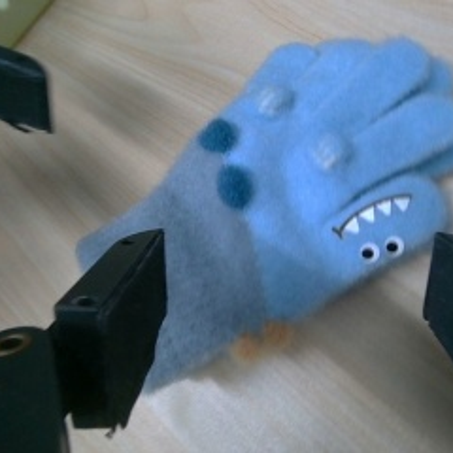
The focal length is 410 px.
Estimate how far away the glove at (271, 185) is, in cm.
14.1
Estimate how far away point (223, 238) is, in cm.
13.2
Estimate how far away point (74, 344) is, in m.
0.066
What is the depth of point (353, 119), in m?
0.137
